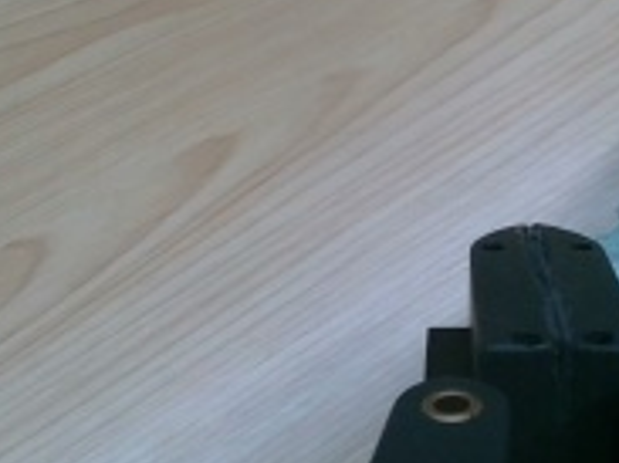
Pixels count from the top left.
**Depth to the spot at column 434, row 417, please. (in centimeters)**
Depth: 7.1 cm.

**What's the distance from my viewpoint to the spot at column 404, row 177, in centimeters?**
17.7 cm from the camera.

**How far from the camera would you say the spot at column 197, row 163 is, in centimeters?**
I'd estimate 18.8 cm.

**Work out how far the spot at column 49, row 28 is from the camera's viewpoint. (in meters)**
Its depth is about 0.219 m.

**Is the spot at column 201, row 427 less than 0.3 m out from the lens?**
yes

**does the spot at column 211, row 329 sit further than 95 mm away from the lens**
yes

